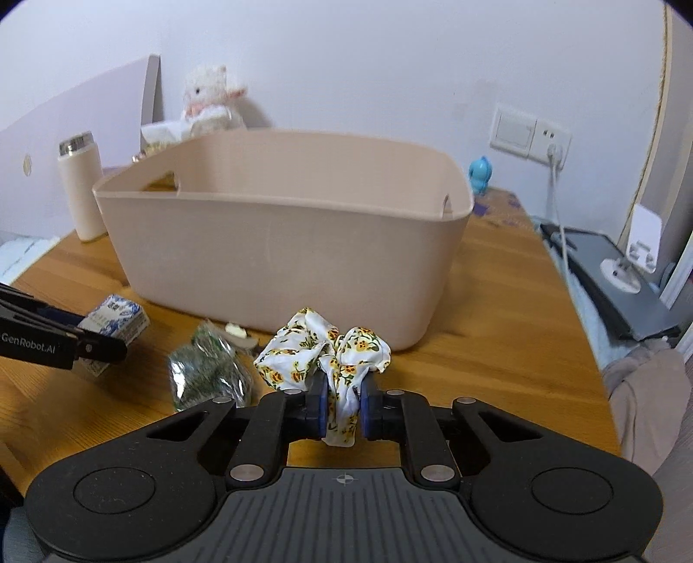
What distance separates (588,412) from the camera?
7.87 inches

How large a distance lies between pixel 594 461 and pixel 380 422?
0.062m

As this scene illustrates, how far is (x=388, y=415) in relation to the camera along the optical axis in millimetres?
92

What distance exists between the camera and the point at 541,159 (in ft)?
1.746

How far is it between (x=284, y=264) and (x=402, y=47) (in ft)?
1.833

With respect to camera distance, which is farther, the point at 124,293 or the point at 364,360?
the point at 124,293

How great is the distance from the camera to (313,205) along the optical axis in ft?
0.513

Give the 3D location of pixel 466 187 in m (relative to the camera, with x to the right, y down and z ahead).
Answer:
(0.086, -0.084, 0.214)

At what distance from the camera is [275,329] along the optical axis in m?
0.234

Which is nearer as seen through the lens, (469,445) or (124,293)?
(469,445)

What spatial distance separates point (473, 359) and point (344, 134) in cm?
25.6

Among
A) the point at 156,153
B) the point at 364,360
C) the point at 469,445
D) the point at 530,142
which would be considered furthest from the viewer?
the point at 530,142

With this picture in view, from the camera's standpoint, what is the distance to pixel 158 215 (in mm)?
176

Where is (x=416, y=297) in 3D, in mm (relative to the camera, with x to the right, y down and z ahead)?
(41, -4, 195)

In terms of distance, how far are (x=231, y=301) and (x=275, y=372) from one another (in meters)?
0.106

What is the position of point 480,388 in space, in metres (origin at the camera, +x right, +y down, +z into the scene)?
(0.098, 0.064, 0.221)

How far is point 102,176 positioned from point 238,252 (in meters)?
0.345

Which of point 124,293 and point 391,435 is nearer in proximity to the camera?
point 391,435

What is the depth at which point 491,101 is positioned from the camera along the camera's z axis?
0.495 meters

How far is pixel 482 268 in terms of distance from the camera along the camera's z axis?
0.347 m

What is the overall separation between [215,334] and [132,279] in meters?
0.109

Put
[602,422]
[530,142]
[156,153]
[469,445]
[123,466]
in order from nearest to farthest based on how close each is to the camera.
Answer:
[123,466] < [469,445] < [602,422] < [156,153] < [530,142]

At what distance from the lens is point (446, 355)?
245mm
